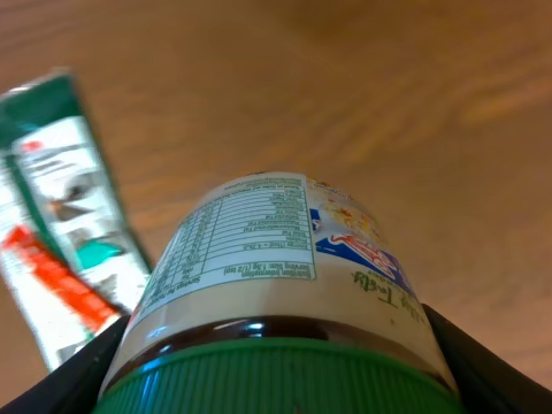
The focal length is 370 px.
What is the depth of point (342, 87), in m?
0.330
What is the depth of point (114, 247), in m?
0.344
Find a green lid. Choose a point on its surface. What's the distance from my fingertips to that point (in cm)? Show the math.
Where the fingertips would meet: at (264, 342), depth ≈ 9.5 cm
Green lid: at (270, 375), depth ≈ 5.1 cm
Forward = object depth − fingertip depth = 5.1 − 9.5 = -4.4 cm
Right of the fingertips ≈ 0.1 cm
Down from the fingertips ≈ -1.2 cm
Straight-line distance = √(forward² + right² + down²) = √((-4.4)² + 0.1² + (-1.2)²) = 4.6 cm
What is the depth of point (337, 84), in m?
0.329
